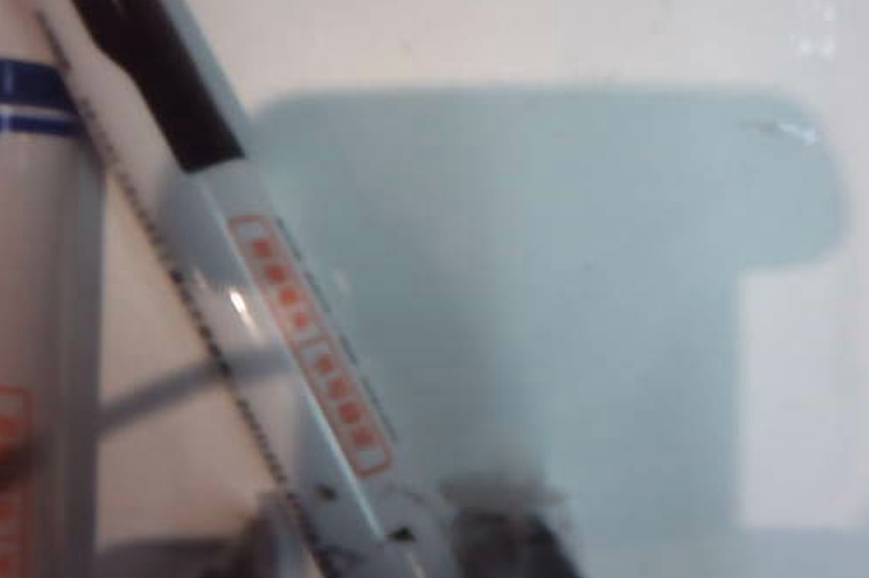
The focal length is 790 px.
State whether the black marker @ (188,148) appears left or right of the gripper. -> left
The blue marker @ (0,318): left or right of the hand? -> left
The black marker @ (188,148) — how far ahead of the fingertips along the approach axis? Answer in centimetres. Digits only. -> 2.0
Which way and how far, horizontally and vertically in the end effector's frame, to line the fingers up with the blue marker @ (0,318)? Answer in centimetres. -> 4.6 to the left, 2.3 up
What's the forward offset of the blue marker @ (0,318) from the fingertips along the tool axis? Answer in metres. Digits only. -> 0.008
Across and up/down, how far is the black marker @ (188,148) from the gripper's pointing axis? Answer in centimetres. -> 2.5 to the left, 4.0 up
